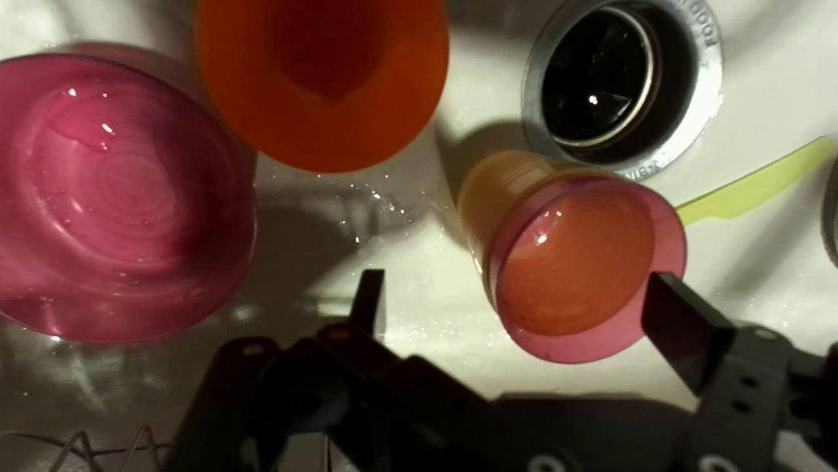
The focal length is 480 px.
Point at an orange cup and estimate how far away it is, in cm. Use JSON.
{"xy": [327, 132], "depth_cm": 17.3}
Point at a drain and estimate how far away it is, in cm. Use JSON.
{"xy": [707, 78], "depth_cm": 26.3}
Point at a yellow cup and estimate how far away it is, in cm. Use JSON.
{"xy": [497, 180], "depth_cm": 21.2}
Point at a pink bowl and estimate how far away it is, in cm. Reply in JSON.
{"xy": [131, 197], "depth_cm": 23.0}
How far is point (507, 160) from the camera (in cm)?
23.3
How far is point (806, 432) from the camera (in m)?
0.114
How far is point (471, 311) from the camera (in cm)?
29.2
